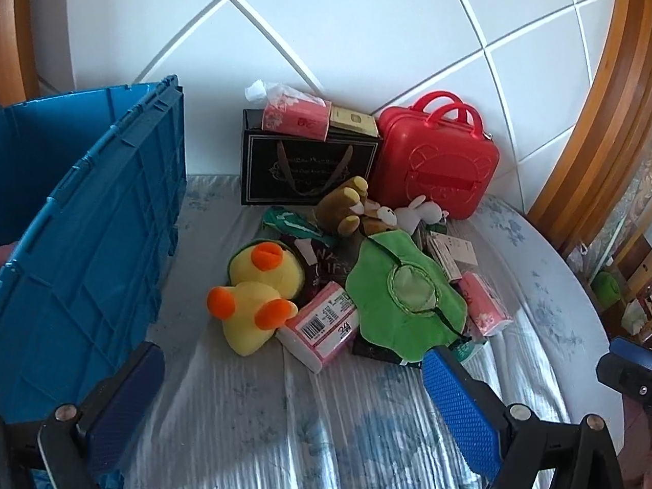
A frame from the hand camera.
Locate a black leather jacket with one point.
Not in the image.
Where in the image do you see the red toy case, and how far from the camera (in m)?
(438, 165), 0.598 metres
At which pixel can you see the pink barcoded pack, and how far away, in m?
(323, 327), 0.418 metres
